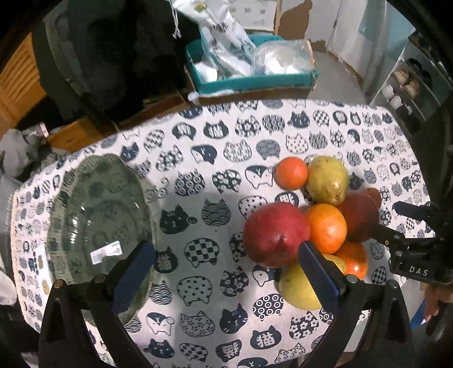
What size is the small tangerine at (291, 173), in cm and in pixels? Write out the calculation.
Actual size ≈ 4.6 cm
Edges: (291, 156), (291, 190)
Size in pixels = 190 - 156 = 34 px
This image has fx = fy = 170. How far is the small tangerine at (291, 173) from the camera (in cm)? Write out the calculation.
Depth = focal length · actual size / size in pixels = 170 · 4.6 / 34 = 23.0 cm
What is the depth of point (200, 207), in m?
0.213
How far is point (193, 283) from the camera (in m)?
0.181
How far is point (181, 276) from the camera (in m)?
0.185
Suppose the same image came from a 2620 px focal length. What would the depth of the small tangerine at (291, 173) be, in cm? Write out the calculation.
Depth = focal length · actual size / size in pixels = 2620 · 4.6 / 34 = 354.5 cm
